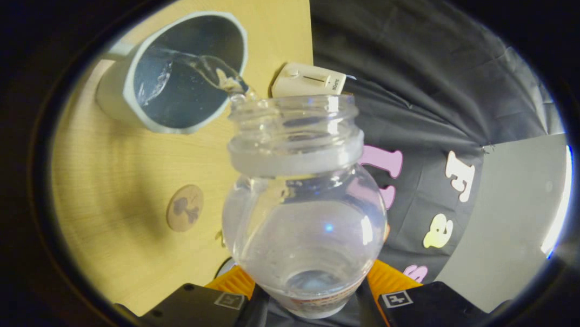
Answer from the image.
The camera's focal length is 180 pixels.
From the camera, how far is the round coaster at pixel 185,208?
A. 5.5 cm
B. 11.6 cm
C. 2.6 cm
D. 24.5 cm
D

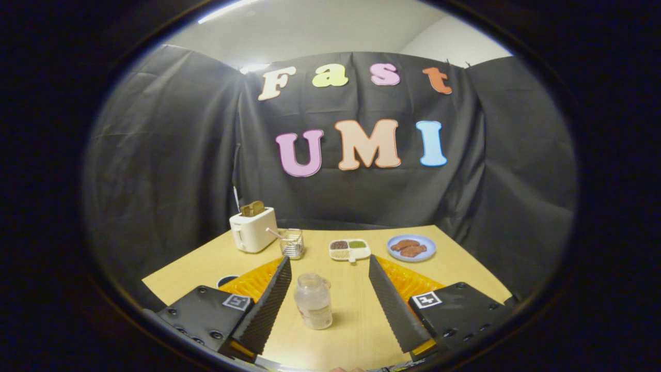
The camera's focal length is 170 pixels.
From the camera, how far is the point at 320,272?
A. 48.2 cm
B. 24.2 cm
A

